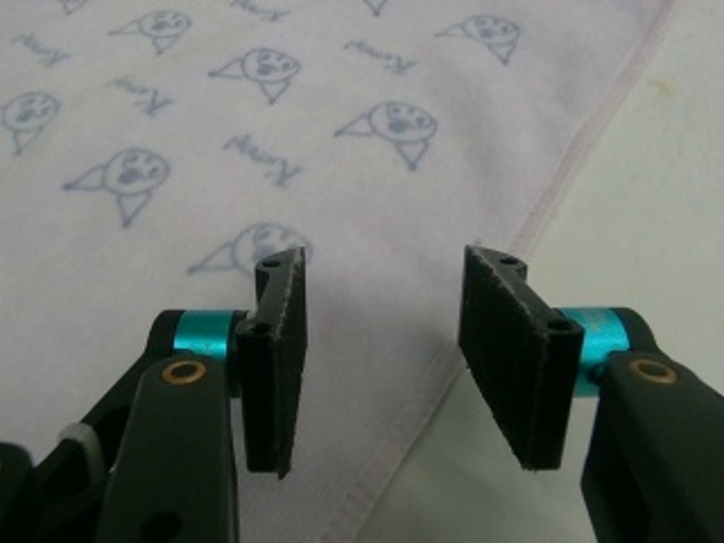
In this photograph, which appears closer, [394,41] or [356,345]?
[356,345]

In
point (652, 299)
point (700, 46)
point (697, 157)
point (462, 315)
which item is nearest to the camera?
point (462, 315)

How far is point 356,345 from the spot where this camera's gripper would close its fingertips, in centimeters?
1.1

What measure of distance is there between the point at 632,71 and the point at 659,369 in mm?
138

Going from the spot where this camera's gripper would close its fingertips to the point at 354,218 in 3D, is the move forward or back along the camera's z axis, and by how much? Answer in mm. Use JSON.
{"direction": "forward", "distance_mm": 21}

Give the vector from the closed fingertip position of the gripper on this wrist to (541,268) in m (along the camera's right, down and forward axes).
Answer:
(0.042, -0.007, 0.012)

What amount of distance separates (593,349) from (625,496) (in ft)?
0.065

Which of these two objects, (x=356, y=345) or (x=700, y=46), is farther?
(x=700, y=46)

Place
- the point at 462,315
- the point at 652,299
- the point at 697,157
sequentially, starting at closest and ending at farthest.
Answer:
the point at 462,315 < the point at 652,299 < the point at 697,157

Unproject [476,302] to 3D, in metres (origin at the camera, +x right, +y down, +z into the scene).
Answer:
(0.020, 0.005, 0.089)

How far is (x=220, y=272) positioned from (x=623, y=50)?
15.8 cm

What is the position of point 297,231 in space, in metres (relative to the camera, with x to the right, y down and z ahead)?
(-0.017, -0.011, 0.131)

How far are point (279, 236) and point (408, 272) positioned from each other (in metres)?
0.035

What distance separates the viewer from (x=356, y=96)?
0.531 ft

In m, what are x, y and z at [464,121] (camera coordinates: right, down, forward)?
(0.032, -0.047, 0.155)

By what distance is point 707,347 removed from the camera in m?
0.114

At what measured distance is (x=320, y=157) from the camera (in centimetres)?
14.6

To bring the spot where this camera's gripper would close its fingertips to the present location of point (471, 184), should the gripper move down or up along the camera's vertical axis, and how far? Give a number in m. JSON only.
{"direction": "up", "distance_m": 0.031}

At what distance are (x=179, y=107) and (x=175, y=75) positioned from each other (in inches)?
0.70

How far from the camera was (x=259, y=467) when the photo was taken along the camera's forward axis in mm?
71

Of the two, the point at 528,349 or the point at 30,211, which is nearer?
the point at 528,349

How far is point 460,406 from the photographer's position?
0.346 feet

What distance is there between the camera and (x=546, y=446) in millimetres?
71

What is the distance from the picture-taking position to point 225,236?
5.16 inches

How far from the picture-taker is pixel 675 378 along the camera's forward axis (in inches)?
2.60

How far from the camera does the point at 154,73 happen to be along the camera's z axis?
6.67 inches

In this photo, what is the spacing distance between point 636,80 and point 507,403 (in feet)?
0.459
